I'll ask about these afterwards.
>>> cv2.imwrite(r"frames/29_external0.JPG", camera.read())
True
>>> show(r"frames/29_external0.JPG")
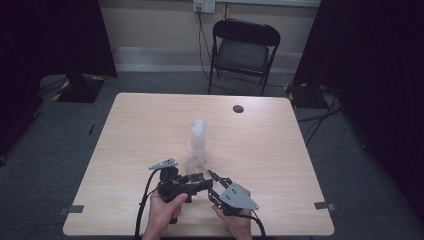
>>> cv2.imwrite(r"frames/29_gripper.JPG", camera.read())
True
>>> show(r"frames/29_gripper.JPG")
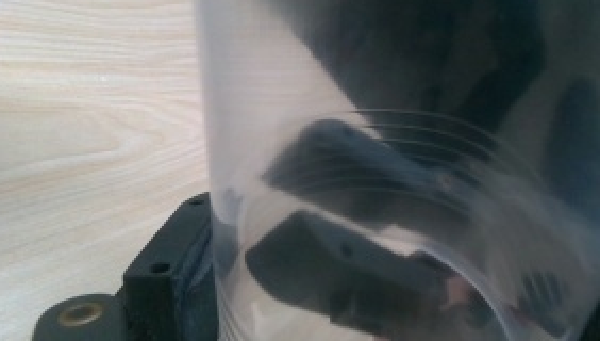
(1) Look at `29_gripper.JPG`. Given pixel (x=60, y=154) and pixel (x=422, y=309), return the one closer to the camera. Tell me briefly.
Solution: Pixel (x=422, y=309) is nearer the lens.
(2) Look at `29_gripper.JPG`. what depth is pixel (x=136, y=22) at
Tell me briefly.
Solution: I'd say 0.336 metres.
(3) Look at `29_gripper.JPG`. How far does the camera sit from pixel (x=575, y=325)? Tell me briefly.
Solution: 0.071 metres or so.
